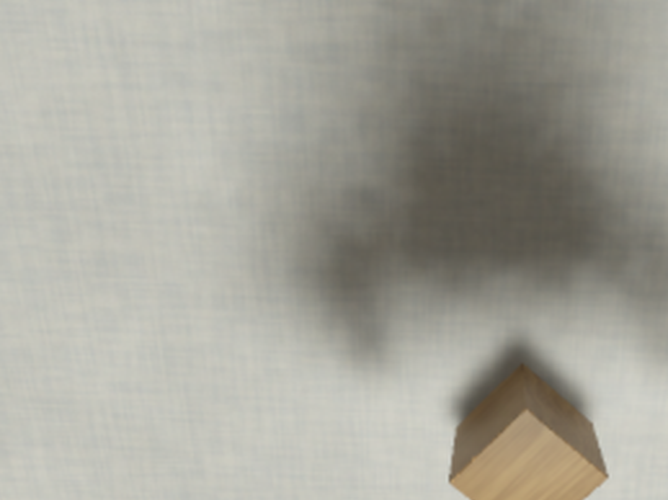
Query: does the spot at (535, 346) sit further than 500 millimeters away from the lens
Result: No.
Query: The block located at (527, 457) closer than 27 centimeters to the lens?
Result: Yes.
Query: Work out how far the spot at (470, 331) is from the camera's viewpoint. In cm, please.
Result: 20.3 centimeters.
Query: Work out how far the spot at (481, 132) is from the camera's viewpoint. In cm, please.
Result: 18.9 centimeters.
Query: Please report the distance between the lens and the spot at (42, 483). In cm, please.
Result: 26.3 centimeters.
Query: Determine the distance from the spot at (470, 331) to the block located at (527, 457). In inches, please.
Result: 1.9 inches.
